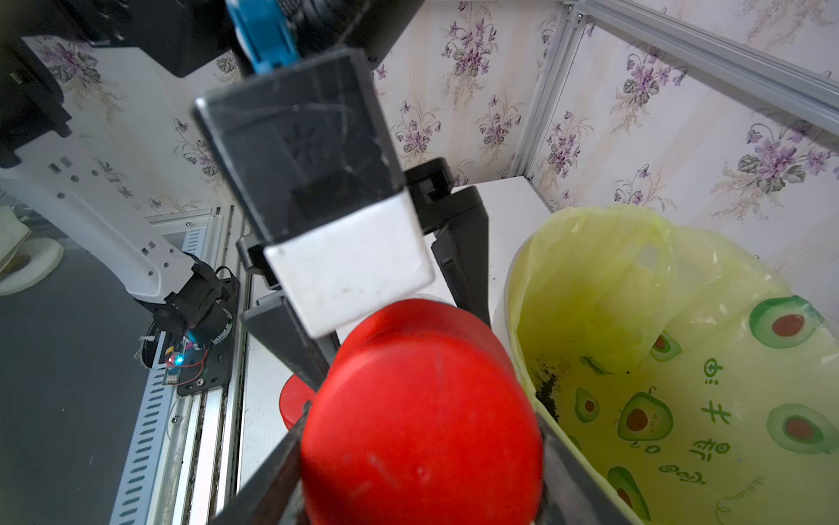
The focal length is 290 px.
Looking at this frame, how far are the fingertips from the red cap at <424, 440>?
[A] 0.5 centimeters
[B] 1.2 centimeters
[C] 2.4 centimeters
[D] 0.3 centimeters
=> [C]
